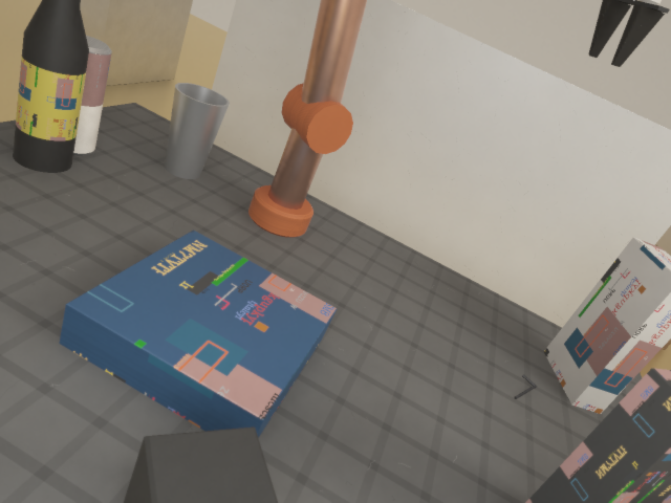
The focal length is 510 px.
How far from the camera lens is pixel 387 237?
781 mm

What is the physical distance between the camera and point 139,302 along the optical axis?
395mm

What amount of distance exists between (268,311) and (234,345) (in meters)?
0.06

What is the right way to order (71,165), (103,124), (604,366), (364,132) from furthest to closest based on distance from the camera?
1. (364,132)
2. (103,124)
3. (71,165)
4. (604,366)

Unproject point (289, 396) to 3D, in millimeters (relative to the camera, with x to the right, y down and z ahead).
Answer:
(-39, 123, 430)

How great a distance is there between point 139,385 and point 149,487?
146 mm

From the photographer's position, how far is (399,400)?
0.48 m

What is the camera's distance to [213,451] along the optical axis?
264 millimetres

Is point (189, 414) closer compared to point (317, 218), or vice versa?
point (189, 414)

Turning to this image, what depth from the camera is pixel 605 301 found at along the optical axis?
1.937 ft

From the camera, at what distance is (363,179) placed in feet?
3.42

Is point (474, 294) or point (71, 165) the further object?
point (474, 294)

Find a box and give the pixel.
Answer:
(200, 332)

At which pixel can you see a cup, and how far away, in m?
[193,128], 0.643 m

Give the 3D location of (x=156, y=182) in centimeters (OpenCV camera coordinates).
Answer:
(-22.8, -8.8, 64.7)

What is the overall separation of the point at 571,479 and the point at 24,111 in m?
0.60

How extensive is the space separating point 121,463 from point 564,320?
912 mm

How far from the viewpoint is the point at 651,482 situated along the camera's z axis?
0.30m

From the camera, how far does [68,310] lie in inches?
14.46
